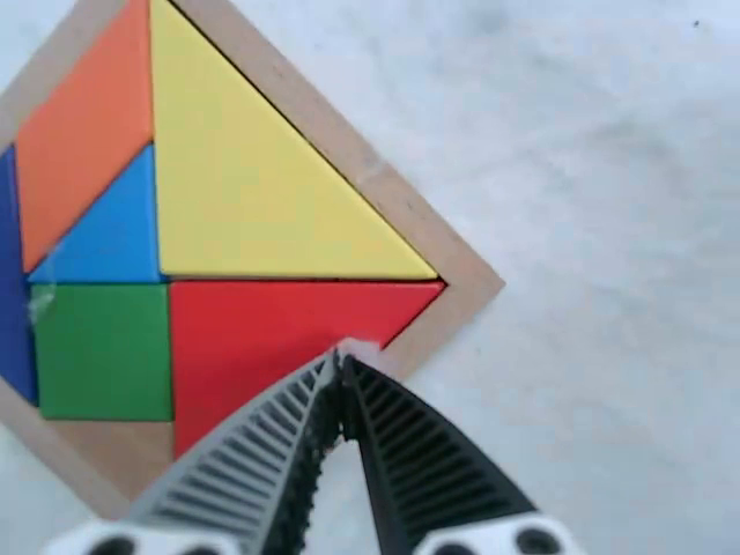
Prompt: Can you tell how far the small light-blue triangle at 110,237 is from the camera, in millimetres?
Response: Approximately 145 millimetres.

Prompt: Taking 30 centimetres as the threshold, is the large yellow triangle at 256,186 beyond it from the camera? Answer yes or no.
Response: no

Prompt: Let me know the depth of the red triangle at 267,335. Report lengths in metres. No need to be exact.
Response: Maybe 0.14 metres.

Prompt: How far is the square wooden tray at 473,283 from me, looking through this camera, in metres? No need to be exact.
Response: 0.14 metres or so.

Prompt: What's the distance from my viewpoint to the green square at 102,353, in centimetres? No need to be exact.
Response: Estimated at 15 centimetres.

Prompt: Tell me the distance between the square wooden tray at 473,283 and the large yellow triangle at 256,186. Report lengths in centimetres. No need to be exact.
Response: Best guess: 6 centimetres.

